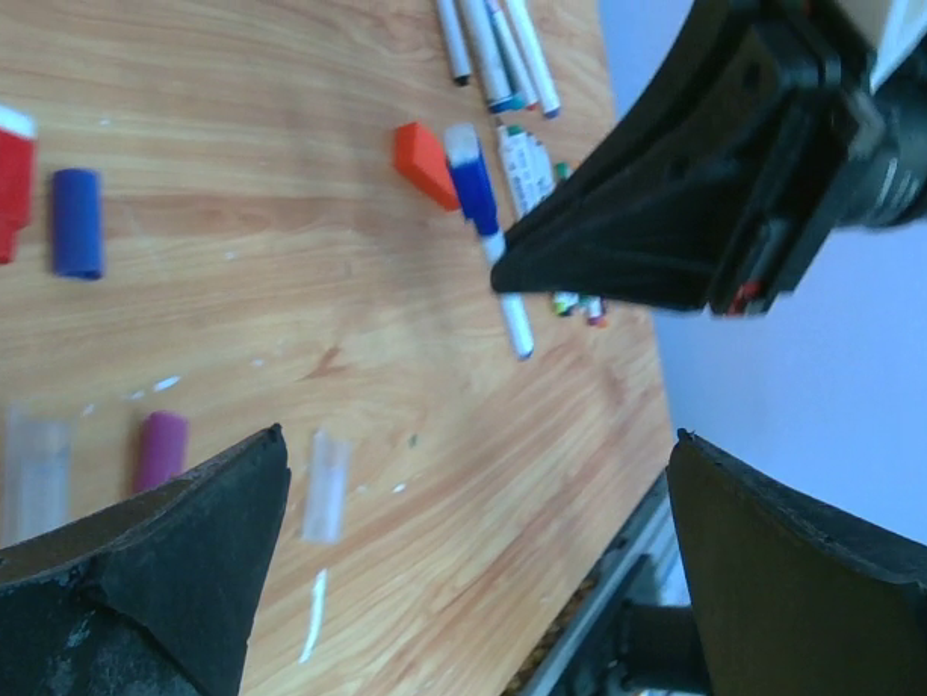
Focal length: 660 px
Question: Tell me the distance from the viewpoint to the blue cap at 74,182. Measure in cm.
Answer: 18.3 cm.

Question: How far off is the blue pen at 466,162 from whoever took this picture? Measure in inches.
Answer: That's 8.2 in.

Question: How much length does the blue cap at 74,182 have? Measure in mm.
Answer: It's about 31 mm long.

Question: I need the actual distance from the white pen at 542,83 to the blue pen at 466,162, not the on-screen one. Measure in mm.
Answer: I'd say 332 mm.

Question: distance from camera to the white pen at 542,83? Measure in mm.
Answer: 499 mm, roughly.

